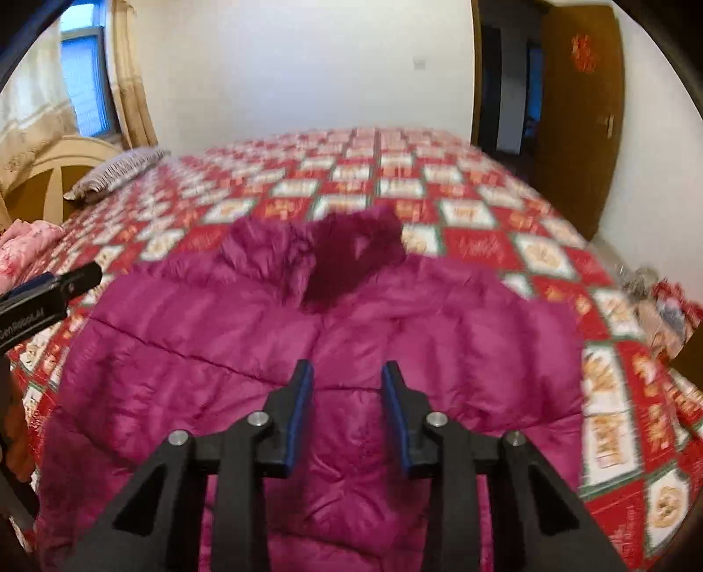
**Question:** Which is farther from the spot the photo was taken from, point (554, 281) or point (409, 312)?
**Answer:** point (554, 281)

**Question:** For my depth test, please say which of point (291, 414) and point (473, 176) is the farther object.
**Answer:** point (473, 176)

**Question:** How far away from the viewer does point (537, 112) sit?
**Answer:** around 229.2 centimeters

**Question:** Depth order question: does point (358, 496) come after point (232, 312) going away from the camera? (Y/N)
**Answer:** N

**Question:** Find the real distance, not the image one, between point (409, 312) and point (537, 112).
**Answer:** around 423.9 centimeters

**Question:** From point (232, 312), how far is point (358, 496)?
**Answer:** around 17.9 centimeters

